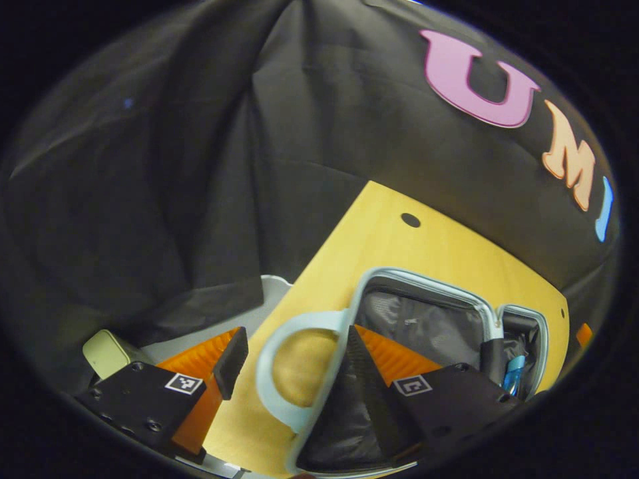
- Estimate how far from the lens the suitcase located at x=428, y=326 is.
A: 102.2 centimetres
B: 22.2 centimetres
C: 47.6 centimetres
- B
- Any idea how far the spot at x=235, y=206 is from the suitcase located at x=428, y=326?
A: 57.3 centimetres
B: 111.0 centimetres
- A
- Camera distance of the spot at x=298, y=333?
A: 45.6 centimetres
B: 21.5 centimetres
- B
- Is the distance from the camera to the spot at x=241, y=161 smaller than the distance from the camera to the wooden table located at x=407, y=246?
A: Yes
B: No
- B
- Give me the difference in range between the spot at x=235, y=206 and the spot at x=285, y=116, the first being farther.
A: 47.1 centimetres
B: 10.1 centimetres
C: 4.7 centimetres
D: 21.8 centimetres
- B
- What's the depth to the spot at x=439, y=191?
A: 51.3 centimetres
B: 104.2 centimetres
- A
- Distance of the spot at x=152, y=271 from the lens?
A: 9.8 centimetres
B: 45.0 centimetres
C: 27.1 centimetres
D: 16.3 centimetres
- B
